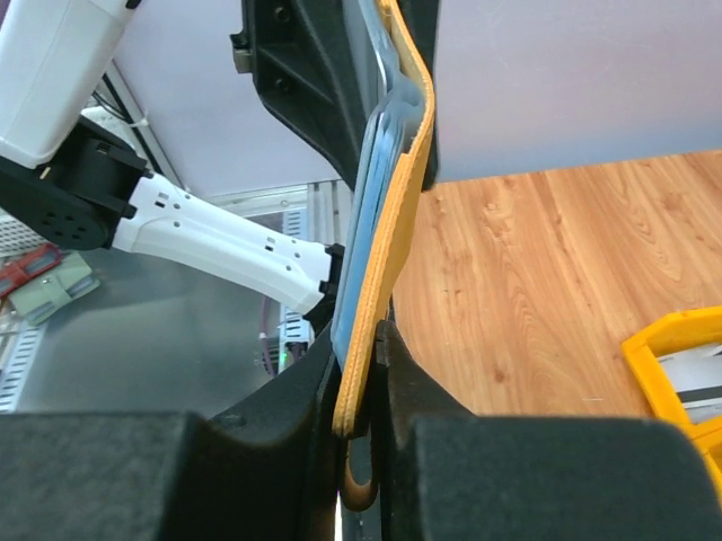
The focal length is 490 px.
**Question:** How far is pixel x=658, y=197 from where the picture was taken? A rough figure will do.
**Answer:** 0.70 m

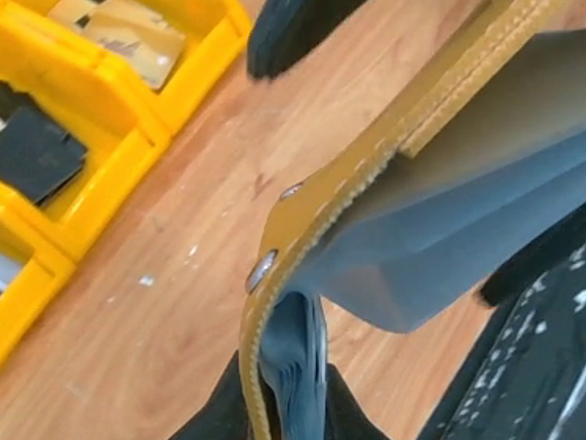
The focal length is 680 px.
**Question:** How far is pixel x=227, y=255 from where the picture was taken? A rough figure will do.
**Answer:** 0.51 m

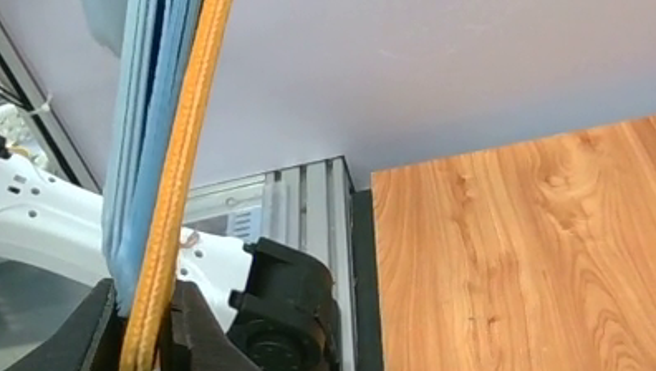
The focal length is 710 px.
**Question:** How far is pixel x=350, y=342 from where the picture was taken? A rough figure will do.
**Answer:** 0.62 m

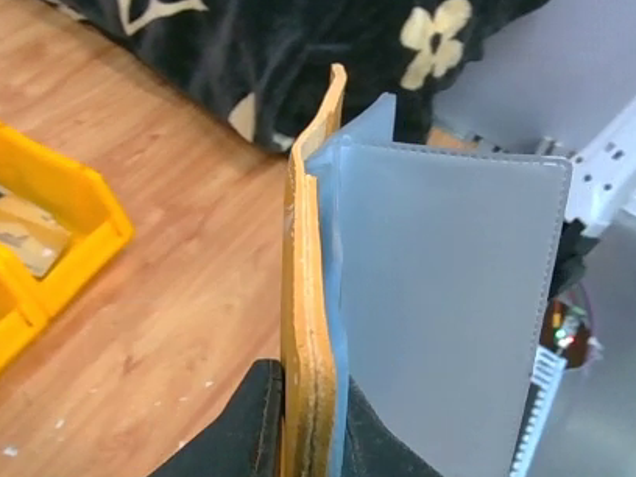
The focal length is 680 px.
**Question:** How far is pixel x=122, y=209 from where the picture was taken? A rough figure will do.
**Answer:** 0.62 m

